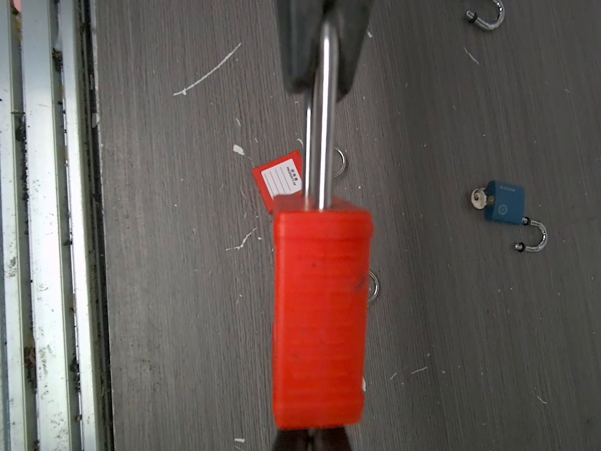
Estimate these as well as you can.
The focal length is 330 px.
Which side of the blue padlock near (499, 199) needs a block so the ribbed red padlock near (320, 240) can't slide sideways into it, right or left, from the camera's view?
Answer: Left.
Suppose the ribbed red padlock near (320, 240) and the blue padlock near (499, 199) trade spots. Would the ribbed red padlock near (320, 240) then be the one farther right in the image?
Answer: Yes.
